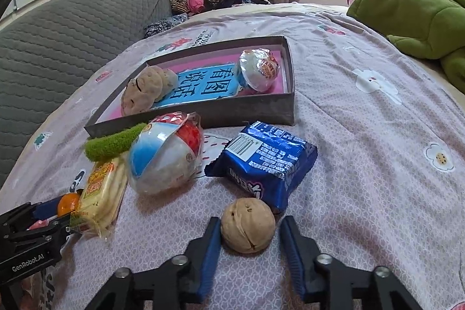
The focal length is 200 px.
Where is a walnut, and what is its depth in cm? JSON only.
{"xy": [247, 225], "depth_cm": 10.4}
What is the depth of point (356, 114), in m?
0.181
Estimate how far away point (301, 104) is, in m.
0.204
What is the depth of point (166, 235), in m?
0.121
